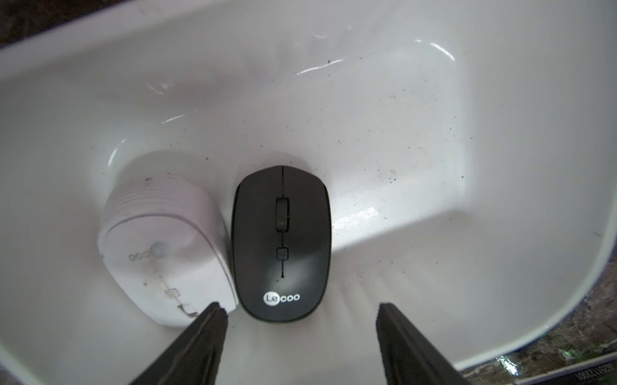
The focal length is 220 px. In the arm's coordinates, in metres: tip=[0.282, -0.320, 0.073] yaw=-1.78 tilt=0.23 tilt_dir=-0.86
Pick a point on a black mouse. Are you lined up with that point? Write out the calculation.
Black mouse: pixel (281, 227)
Where the gripper would land: (295, 276)
Offset right in the image ≈ -0.006 m
Offset up in the image ≈ 0.025 m
Image right, in the arm's axes = (cos(yaw), sin(yaw)) = (cos(-1.78), sin(-1.78)) = (-0.208, -0.978)
Image up, in the arm's axes = (-sin(yaw), cos(yaw)) = (0.978, -0.208)
Move = offset right * image right + offset up * image up = -0.006 * (-0.208, -0.978) + 0.025 * (0.978, -0.208) = (0.026, 0.001) m
Goal = tip + move = (0.282, -0.320) + (0.026, 0.001) = (0.308, -0.319) m
Distance to move = sqrt(0.026^2 + 0.001^2) = 0.026 m
Lined up (within 0.02 m)? 0.026 >= 0.02, so no
